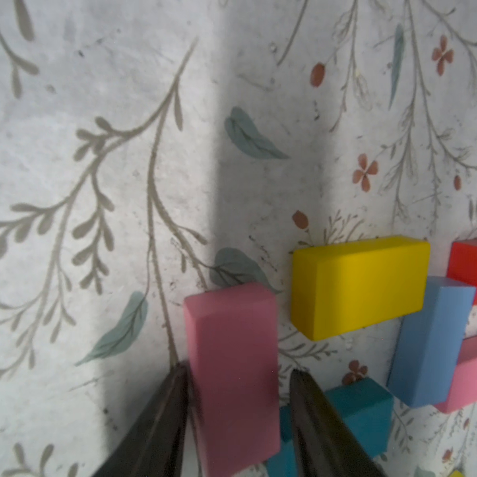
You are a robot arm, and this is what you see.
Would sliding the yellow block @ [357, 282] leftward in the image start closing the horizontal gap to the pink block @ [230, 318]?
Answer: yes
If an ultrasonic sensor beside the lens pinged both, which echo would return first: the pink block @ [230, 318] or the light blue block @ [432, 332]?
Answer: the pink block
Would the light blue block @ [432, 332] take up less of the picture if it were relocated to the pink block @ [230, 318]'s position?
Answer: no
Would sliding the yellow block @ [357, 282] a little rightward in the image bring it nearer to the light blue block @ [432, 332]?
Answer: yes
